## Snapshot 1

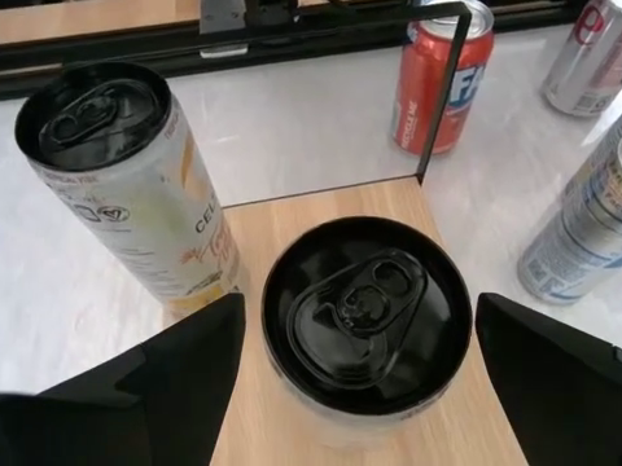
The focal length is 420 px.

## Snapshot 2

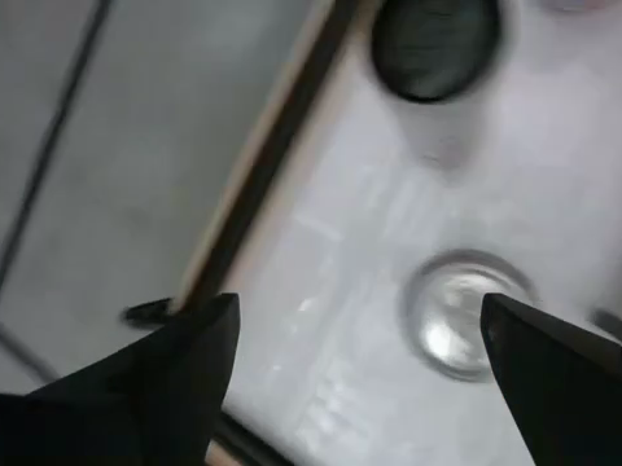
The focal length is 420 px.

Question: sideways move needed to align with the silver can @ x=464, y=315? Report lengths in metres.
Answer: right 0.095

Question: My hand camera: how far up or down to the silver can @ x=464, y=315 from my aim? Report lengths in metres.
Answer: down 0.101

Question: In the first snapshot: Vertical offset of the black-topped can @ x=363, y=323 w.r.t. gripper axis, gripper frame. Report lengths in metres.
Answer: down 0.002

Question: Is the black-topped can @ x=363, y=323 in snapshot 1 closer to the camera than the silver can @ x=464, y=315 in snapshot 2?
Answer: yes

